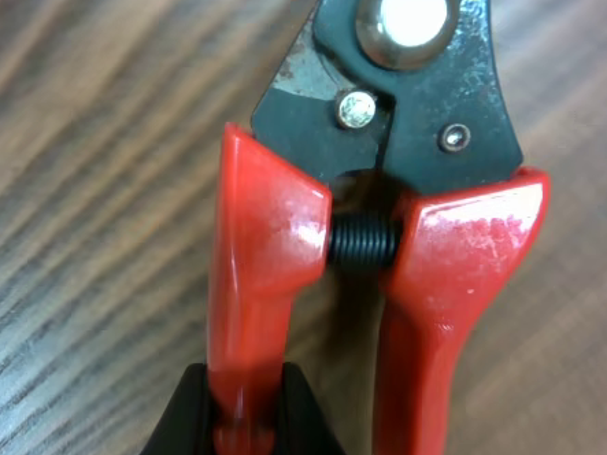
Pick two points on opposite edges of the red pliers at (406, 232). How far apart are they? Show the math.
Physical size ≈ 5.1 cm
Edges: (217, 210), (529, 247)
Size in the image = sqrt((529 - 217)^2 + (247 - 210)^2) = 314 px
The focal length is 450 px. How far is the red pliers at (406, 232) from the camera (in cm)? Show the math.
Depth = focal length * physical size / size in the image = 450 * 5.1 / 314 = 7.3 cm
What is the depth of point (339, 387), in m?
0.11
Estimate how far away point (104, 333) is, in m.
0.10
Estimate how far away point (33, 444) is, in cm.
10.7
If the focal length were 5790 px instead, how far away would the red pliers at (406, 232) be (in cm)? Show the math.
Depth = focal length * physical size / size in the image = 5790 * 5.1 / 314 = 94.0 cm
